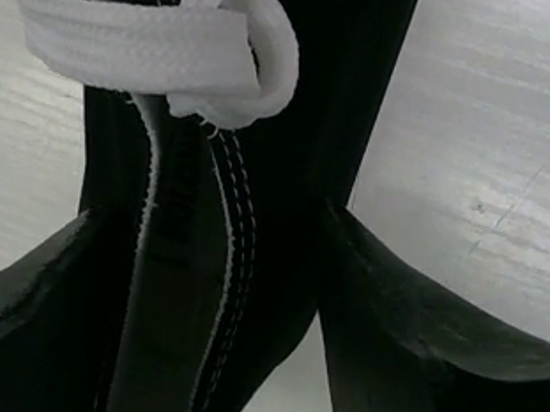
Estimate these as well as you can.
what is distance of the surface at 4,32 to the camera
178 mm
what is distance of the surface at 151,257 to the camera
122 mm
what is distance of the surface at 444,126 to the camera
174 mm
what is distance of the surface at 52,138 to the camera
187 mm
